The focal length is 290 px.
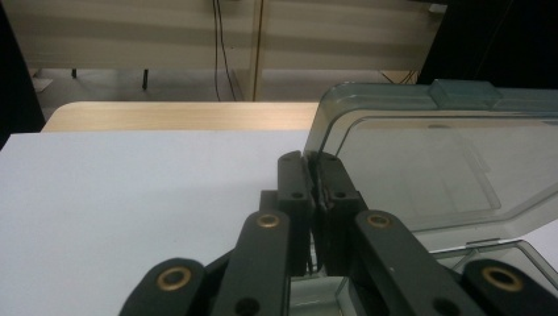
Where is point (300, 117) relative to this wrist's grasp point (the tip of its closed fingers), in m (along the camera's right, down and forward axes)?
(0.022, -0.067, 0.307)

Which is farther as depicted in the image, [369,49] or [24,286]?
[369,49]

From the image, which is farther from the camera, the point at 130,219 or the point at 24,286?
the point at 130,219

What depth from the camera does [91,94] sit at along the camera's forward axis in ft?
4.848

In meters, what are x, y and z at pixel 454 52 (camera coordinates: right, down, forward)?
(0.784, -0.475, 1.266)

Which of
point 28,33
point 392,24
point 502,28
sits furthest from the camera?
point 392,24

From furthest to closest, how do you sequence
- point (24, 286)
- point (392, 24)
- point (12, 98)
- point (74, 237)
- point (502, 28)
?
point (392, 24)
point (502, 28)
point (12, 98)
point (74, 237)
point (24, 286)

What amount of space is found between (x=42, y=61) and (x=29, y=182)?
127.4 centimetres

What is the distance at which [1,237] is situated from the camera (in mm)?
206

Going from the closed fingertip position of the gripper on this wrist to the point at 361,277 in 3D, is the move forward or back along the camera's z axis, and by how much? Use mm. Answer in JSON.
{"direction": "back", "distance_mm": 42}

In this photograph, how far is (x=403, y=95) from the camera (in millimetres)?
96

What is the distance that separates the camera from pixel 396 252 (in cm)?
6.0

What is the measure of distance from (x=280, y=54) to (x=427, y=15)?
799mm

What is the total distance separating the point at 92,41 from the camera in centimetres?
117.2

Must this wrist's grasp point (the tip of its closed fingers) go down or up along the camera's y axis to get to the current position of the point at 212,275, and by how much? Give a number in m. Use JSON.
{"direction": "down", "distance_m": 0.019}

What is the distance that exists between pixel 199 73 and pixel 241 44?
55.6 centimetres

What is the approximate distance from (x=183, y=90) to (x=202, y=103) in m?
1.318

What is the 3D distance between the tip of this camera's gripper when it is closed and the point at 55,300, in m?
0.185

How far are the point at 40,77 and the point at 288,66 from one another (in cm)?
134.4

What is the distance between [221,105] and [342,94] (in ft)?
1.123

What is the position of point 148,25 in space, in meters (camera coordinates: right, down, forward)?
(-0.548, -0.553, 1.183)

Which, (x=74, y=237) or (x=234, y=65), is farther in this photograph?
(x=234, y=65)

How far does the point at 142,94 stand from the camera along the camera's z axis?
1.538 meters

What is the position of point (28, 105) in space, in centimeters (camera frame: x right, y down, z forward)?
(-81.4, -17.0, 91.9)

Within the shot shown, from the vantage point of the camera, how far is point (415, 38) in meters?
1.555

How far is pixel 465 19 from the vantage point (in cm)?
119.0

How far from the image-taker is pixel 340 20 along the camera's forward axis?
139.5cm
